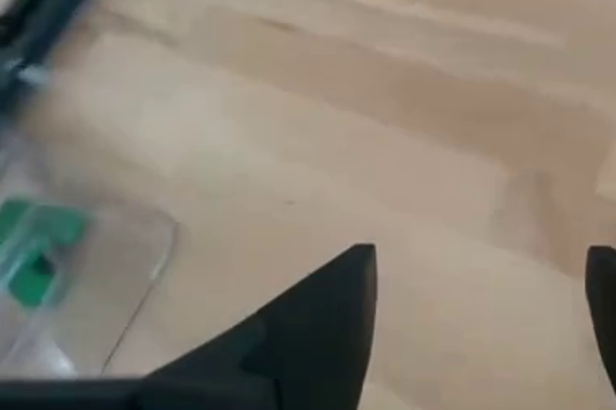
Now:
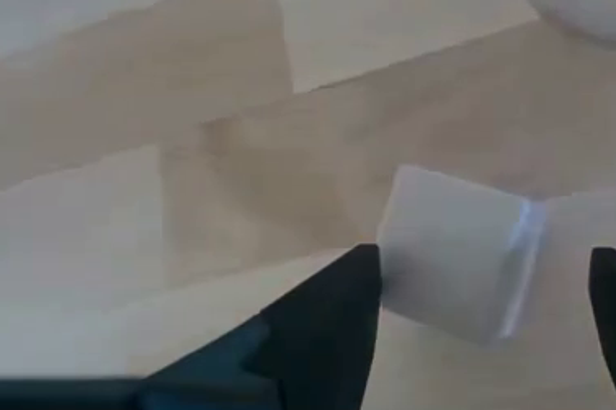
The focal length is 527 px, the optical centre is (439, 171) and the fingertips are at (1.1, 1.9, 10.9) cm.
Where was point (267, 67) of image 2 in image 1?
[587, 168]
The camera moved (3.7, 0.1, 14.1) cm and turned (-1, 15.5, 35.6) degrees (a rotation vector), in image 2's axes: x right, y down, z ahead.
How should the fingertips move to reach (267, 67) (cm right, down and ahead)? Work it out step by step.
Match in image 1: (587, 168)
Lens distortion: small
Corrected for the turn = (587, 168) rotated by (1, -15.5, -35.6) degrees = (419, 119)
Shift in x = 419 − 267 = 152 px
Pixels from centre = 419 − 439 = -20 px
Depth = (focal length × move right − pixels from centre × move ahead) / shift = (527 × 3.7 − (-20) × 14.1) / 152 = (1949.9 − (-282)) / 152 = 2231.9 / 152 = 14.7 cm
Right of the camera = (x − centre x) × depth / focal length = (267 − 439) × 14.7 / 527 = -4.8 cm
Down from the camera = (y − centre y) × depth / focal length = (67 − 171) × 14.7 / 527 = -2.9 cm
From the fingertips = (right, down, depth) − fingertips = (-4.8, -2.9, 14.7) − (1.1, 1.9, 10.9) = (-5.9, -4.8, 3.8) cm
Is that point where the fingertips would close? no
